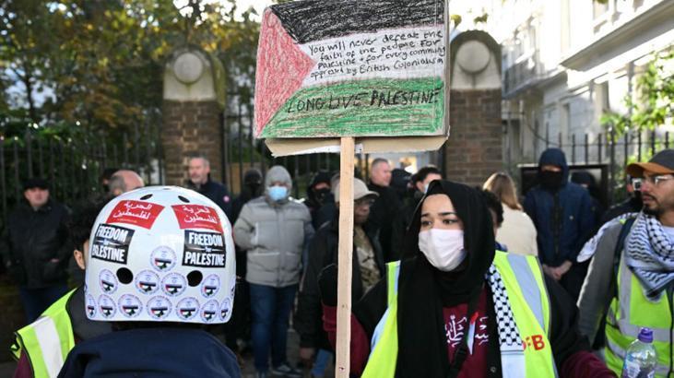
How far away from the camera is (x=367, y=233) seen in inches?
212

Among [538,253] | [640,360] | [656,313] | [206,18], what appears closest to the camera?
[640,360]

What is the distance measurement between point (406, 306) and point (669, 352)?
4.96 ft

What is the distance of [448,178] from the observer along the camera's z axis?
25.5ft

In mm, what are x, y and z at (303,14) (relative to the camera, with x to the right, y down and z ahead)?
(-144, -759, 2930)

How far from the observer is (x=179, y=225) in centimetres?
178

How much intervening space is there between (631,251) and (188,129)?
5647 millimetres

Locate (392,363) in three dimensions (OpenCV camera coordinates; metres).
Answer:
(0.22, 0.69, 2.68)

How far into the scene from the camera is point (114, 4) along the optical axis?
1393 centimetres

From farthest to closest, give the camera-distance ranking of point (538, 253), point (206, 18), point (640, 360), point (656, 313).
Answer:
point (206, 18), point (538, 253), point (656, 313), point (640, 360)

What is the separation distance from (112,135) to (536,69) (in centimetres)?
1858

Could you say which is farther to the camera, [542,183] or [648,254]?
[542,183]

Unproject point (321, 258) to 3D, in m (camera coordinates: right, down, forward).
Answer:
(-0.12, 0.54, 5.21)

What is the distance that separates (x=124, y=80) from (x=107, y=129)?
2.33 metres

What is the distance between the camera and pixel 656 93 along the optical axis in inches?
303

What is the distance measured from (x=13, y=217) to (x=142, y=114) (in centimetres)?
1031

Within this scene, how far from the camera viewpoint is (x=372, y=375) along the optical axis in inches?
104

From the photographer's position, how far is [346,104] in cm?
284

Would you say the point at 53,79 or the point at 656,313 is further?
the point at 53,79

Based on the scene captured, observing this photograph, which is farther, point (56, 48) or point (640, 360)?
point (56, 48)

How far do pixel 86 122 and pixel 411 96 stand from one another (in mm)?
13442

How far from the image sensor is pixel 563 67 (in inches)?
944

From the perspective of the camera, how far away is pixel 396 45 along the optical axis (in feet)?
9.18
